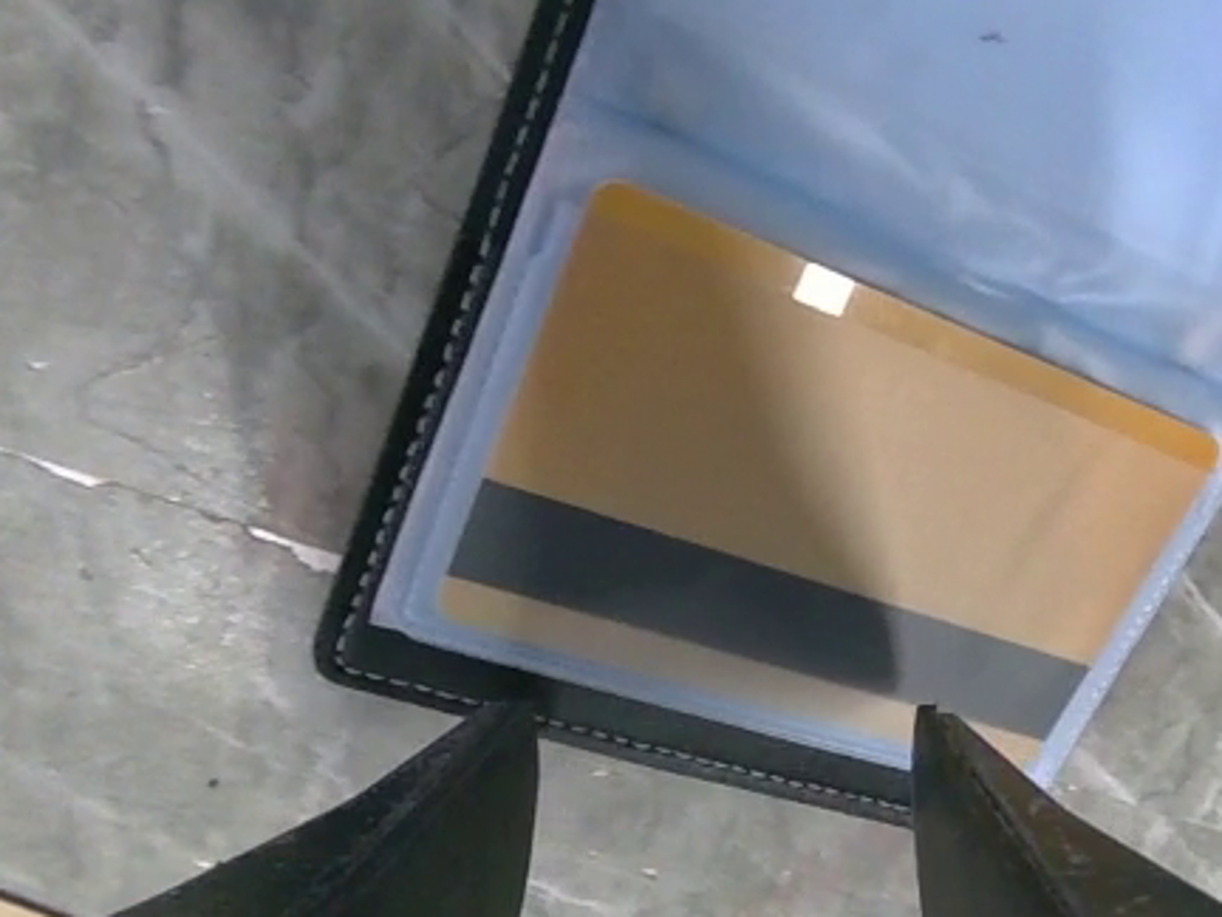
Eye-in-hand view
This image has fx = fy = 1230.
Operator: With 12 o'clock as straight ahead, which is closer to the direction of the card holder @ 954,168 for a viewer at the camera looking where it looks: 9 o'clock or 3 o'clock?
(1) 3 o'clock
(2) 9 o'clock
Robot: (1)
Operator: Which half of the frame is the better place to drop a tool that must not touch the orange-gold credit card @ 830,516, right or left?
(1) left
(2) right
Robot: (1)
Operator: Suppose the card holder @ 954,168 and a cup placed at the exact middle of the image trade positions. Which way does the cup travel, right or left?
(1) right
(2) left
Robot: (1)
